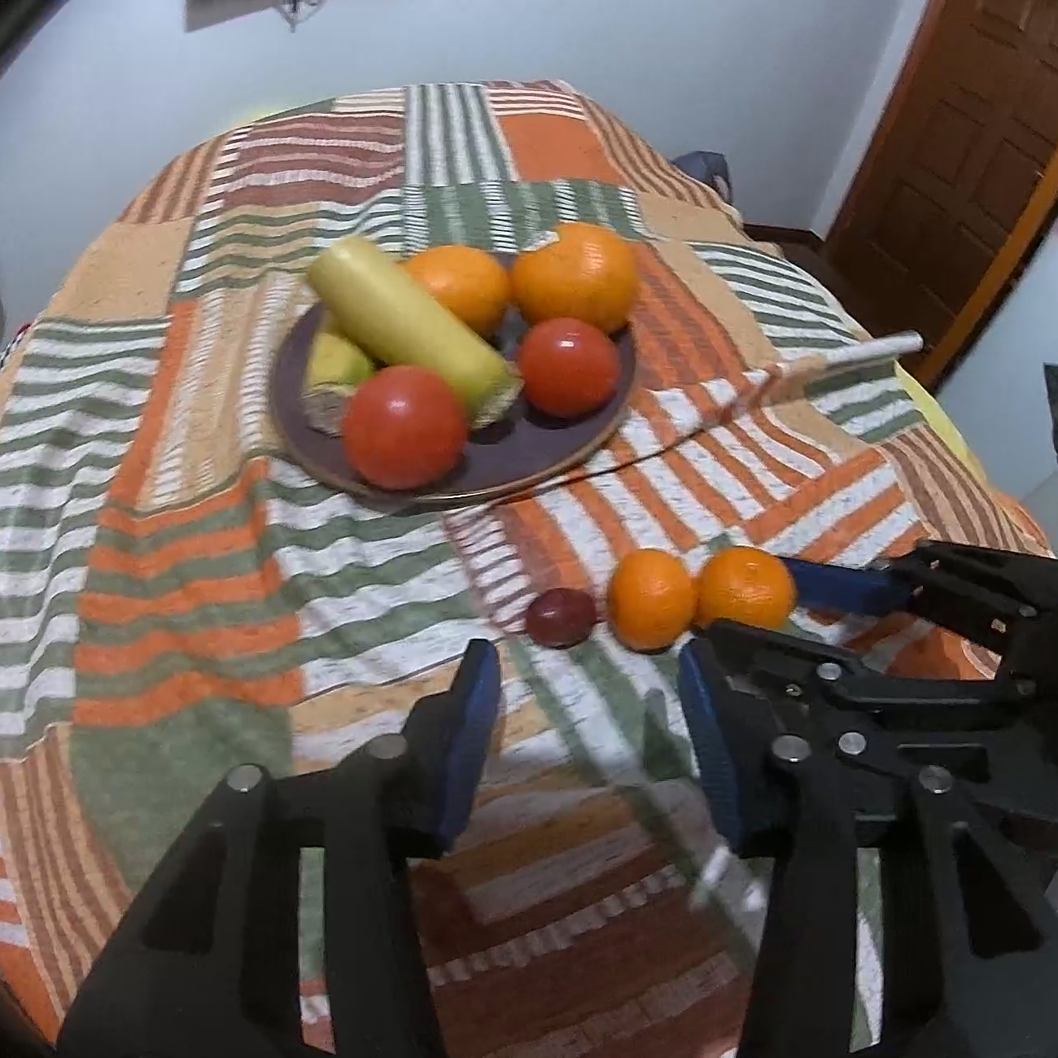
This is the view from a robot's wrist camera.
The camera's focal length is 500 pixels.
> From this photo, how wide is the small dark red fruit at (561, 617) (mm)? No need to be exact.
25 millimeters
> How far apart are the yellow cylinder fruit at (408, 326) and the dark plate at (543, 465) in real space, point to point (mm)? No need to be exact.
84 millimeters
